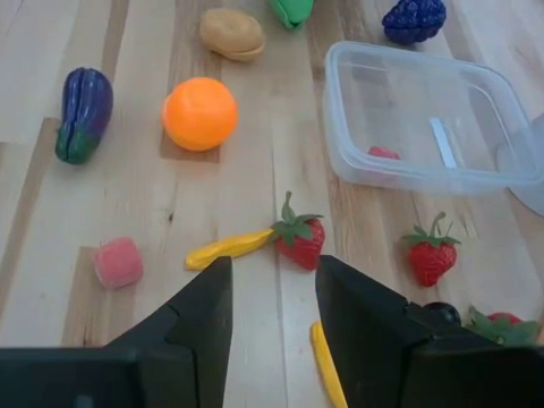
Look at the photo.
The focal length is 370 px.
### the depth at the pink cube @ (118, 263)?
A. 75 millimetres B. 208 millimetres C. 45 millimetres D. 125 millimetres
B. 208 millimetres

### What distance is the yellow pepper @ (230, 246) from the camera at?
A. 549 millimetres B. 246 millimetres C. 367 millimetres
B. 246 millimetres

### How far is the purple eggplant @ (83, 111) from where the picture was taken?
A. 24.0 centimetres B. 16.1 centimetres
A. 24.0 centimetres

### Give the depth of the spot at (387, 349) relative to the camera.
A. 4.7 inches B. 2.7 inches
B. 2.7 inches

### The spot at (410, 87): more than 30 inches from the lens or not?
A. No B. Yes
A. No

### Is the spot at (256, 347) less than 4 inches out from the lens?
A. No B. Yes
A. No

